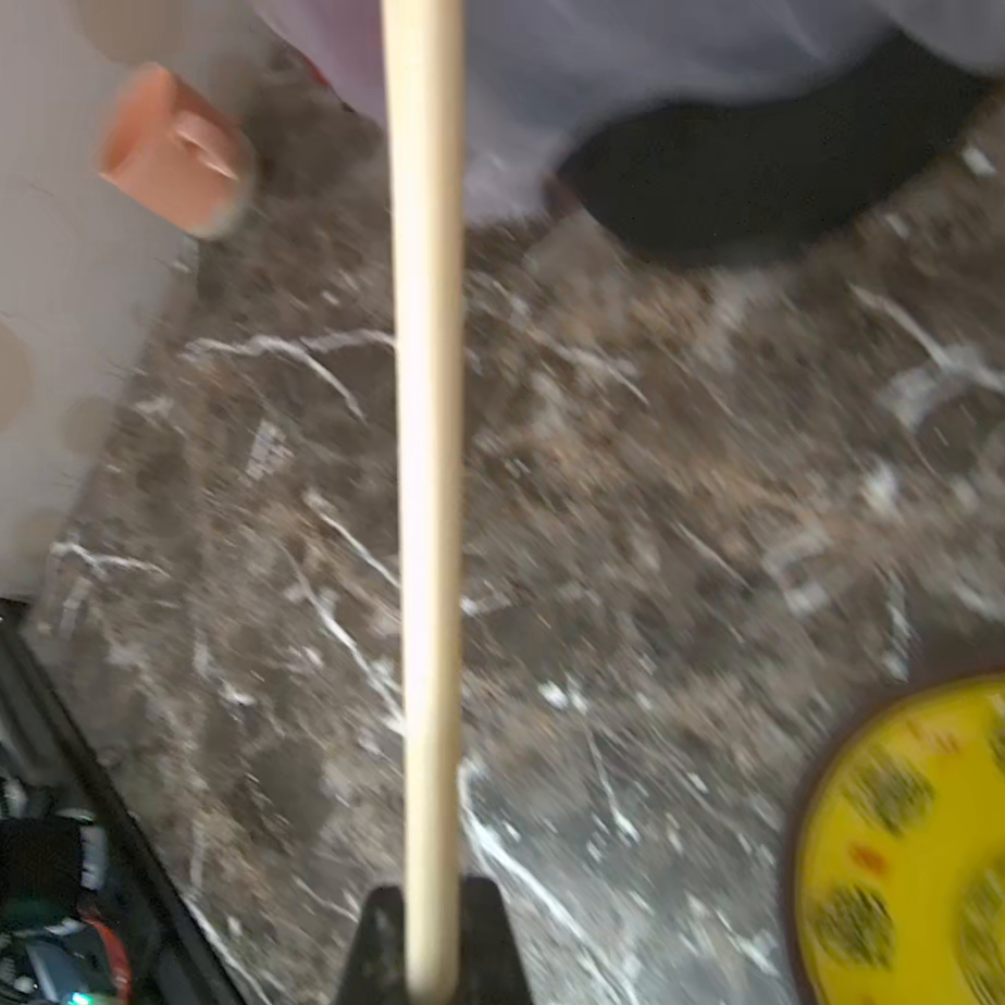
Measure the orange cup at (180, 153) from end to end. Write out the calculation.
Physical span ≈ 12.3 cm
Opposite edges: (113, 109), (248, 199)
Apparent span = √((248 − 113)² + (199 − 109)²) = 162 px
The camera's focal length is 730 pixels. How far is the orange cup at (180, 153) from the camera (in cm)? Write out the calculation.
Depth = focal length × physical span / apparent span = 730 × 12.3 / 162 = 55.4 cm
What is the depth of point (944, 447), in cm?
25.5
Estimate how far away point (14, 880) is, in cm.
43.6
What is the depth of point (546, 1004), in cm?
29.0
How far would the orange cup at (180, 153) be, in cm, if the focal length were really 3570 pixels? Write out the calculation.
Depth = focal length × physical span / apparent span = 3570 × 12.3 / 162 = 271.1 cm
